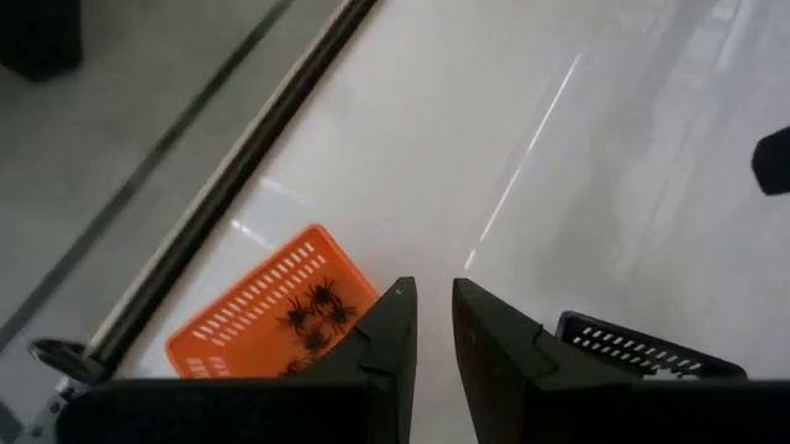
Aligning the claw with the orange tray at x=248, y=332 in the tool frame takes 0.14 metres to the left and 0.15 metres down.
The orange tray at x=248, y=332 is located 0.29 metres from the end effector's fingertips.
